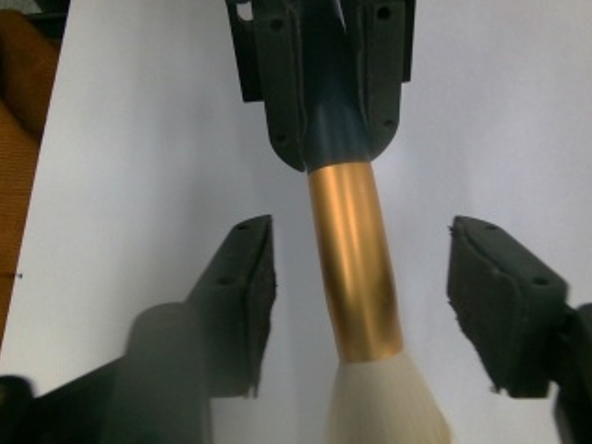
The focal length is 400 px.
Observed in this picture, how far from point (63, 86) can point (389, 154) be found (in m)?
0.154

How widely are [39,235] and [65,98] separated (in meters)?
0.064

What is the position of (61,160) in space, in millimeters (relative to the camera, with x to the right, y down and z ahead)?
(-104, -28, 187)

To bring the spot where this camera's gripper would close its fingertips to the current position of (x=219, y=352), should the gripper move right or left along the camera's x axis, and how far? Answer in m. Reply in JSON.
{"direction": "left", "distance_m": 0.031}

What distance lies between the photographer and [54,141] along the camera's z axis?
0.622 feet

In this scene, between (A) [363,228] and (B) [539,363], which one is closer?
(B) [539,363]

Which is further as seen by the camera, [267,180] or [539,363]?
[267,180]

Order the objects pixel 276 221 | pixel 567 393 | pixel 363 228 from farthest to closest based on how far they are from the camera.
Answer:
pixel 276 221, pixel 363 228, pixel 567 393

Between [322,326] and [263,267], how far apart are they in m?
0.084

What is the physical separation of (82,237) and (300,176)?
0.097m

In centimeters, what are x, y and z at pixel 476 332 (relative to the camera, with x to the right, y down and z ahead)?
(3.8, 2.3, 8.1)

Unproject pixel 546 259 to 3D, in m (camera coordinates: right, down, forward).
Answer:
(0.100, 0.015, 0.152)

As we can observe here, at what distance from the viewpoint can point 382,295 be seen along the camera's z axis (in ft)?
0.304

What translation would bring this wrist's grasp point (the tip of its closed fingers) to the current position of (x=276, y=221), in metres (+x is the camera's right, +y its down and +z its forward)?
(-0.025, -0.007, 0.058)

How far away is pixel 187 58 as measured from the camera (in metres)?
0.189

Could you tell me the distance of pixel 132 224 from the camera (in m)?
0.177

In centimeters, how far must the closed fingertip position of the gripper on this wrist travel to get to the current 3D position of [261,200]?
7.0

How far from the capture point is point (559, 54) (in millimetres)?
166

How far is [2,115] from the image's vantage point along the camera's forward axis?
8.98 inches

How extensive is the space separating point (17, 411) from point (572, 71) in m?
0.210

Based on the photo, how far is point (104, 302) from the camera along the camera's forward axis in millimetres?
172

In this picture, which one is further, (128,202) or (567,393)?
(128,202)

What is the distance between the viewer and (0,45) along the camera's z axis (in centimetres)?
28.4

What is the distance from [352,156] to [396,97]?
0.020 m

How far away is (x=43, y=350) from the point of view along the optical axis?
0.172m

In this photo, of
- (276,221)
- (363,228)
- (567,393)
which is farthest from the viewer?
(276,221)

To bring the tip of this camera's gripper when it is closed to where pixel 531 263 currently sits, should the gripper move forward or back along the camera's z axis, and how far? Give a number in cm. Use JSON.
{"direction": "back", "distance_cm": 4.1}
